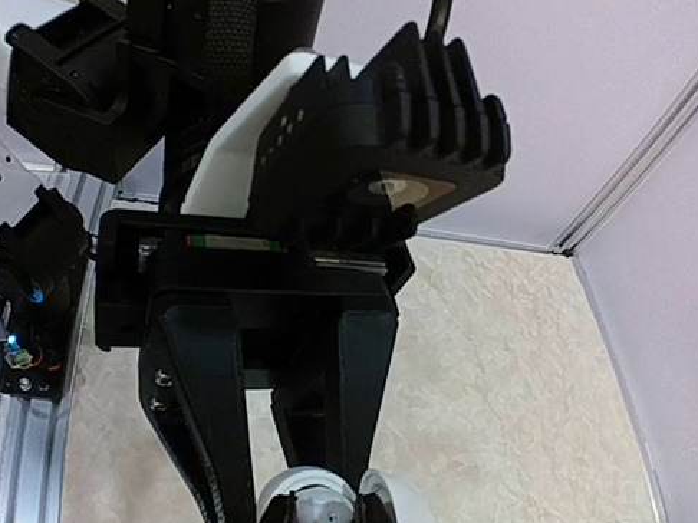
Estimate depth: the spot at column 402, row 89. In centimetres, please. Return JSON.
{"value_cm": 6.8}
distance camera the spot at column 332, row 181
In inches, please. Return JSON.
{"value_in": 3.3}
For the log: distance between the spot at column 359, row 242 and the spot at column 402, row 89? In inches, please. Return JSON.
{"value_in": 1.8}
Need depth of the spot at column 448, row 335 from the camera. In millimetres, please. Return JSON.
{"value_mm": 588}
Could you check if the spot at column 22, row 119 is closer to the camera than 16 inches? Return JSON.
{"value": true}
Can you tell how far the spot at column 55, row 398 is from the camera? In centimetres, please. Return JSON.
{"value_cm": 38.2}
